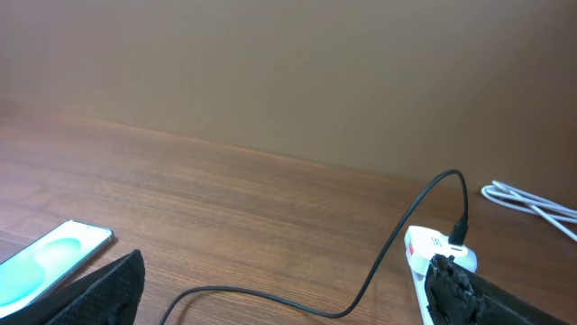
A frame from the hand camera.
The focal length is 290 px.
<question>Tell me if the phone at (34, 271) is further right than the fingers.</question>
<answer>No.</answer>
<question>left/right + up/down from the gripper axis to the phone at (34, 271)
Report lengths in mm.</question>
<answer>Move the gripper 253 mm left and 149 mm down.</answer>
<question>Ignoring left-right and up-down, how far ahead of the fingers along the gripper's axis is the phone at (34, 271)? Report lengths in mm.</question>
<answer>145 mm along the approach axis.</answer>
